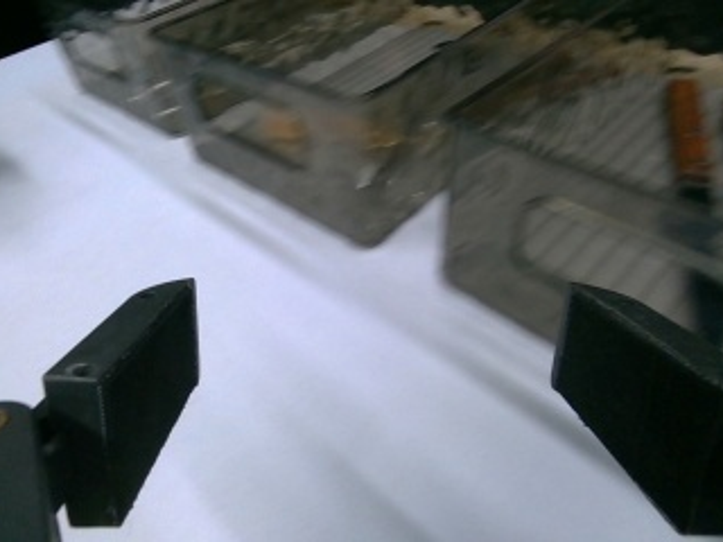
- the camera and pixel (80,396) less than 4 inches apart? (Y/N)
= Y.
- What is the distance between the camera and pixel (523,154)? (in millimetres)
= 145
